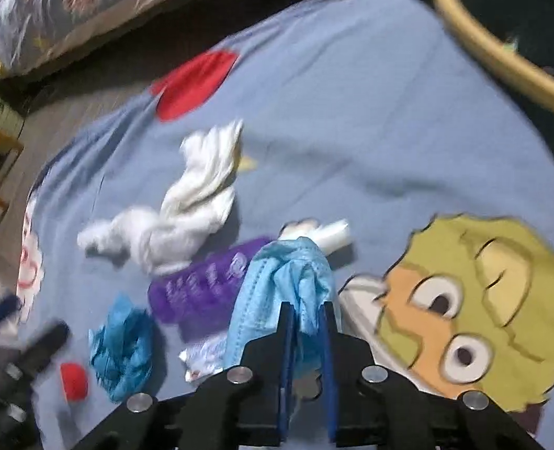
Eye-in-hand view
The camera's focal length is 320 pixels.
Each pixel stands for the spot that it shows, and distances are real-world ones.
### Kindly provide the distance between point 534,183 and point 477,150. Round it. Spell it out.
four centimetres

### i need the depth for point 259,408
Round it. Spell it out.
seven centimetres

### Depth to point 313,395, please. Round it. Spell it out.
sixteen centimetres

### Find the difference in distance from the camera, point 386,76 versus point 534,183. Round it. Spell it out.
six centimetres

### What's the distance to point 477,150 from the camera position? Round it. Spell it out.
seventeen centimetres

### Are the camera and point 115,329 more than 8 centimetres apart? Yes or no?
yes

